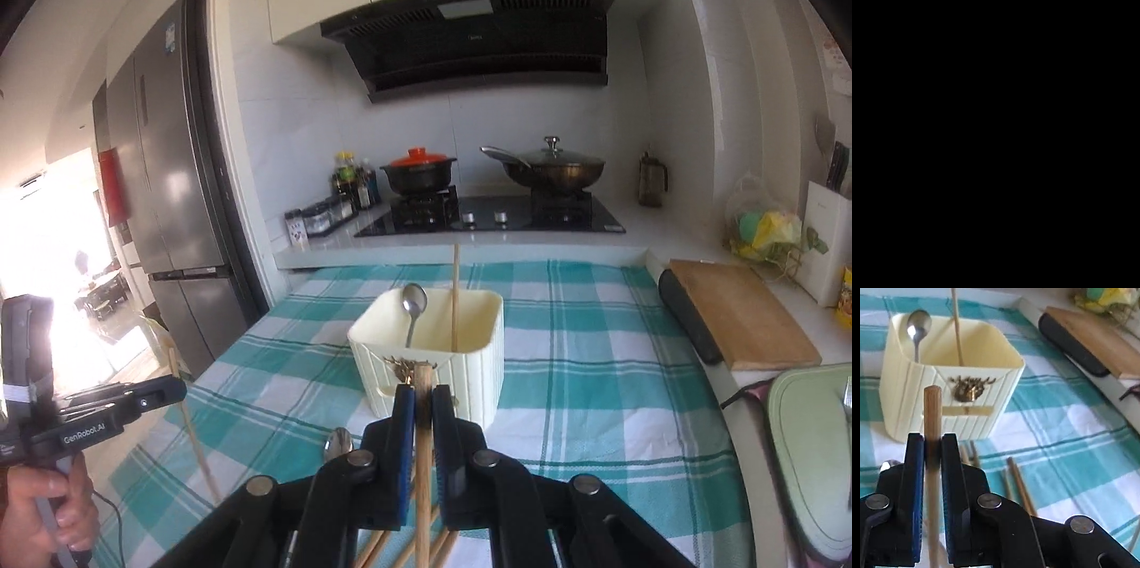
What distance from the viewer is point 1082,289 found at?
97.3 centimetres

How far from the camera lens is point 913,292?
0.69 m

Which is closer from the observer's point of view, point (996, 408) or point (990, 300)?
point (996, 408)

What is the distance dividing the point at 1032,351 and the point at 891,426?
450mm

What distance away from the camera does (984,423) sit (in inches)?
16.17

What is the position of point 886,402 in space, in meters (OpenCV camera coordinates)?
(-0.148, -0.031, 0.372)

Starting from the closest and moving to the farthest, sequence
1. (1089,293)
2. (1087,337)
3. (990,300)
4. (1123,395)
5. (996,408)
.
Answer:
(996,408) < (1123,395) < (1087,337) < (990,300) < (1089,293)

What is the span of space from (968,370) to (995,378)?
4.1 cm

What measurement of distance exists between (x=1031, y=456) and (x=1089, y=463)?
0.364 ft

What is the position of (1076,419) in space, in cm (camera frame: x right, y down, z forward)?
(14.6, -1.2, 55.9)

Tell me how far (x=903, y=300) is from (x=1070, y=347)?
1.429ft

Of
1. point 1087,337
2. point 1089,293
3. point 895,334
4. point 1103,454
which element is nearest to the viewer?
point 895,334

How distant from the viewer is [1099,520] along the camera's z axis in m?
0.40

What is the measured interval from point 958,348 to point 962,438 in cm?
12.8

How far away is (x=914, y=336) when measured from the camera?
1.248 feet

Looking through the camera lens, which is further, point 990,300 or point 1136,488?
point 990,300

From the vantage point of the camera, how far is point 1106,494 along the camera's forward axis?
44.4 centimetres

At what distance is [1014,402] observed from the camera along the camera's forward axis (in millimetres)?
528

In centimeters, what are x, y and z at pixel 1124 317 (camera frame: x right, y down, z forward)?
(47.4, -36.9, 98.2)

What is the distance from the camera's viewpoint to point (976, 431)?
41.8 cm

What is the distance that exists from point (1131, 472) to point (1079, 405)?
0.577ft

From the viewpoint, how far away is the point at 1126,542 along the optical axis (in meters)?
0.39

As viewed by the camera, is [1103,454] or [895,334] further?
[1103,454]
